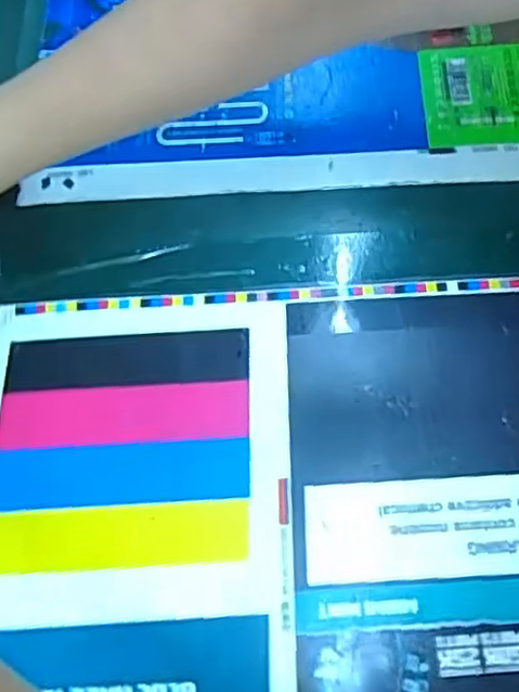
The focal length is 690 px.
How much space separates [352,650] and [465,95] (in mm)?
290

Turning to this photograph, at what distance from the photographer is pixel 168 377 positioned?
384mm

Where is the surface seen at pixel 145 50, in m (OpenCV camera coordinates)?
(-0.050, -0.127, 0.283)

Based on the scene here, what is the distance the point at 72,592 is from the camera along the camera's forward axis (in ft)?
1.228

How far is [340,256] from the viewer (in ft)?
1.257

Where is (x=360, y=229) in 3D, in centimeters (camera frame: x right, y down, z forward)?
(5.7, -6.6, 38.4)

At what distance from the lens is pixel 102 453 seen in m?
0.381

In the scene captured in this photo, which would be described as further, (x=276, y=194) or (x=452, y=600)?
(x=276, y=194)

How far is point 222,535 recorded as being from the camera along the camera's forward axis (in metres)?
0.371

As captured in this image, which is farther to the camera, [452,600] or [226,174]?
[226,174]

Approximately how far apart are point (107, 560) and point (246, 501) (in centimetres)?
6.8

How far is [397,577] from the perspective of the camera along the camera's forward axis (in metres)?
0.360

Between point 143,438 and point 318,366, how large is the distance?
0.093 m

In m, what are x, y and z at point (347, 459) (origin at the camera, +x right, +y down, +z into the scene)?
(0.045, 0.051, 0.370)

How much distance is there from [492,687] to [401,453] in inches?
3.91

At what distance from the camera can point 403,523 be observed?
36.2 centimetres

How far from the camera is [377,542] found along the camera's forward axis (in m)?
0.363

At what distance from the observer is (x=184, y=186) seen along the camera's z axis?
1.312 feet

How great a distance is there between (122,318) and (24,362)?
0.054 metres

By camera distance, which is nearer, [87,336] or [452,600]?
[452,600]

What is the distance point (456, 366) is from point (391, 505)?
7.4 centimetres
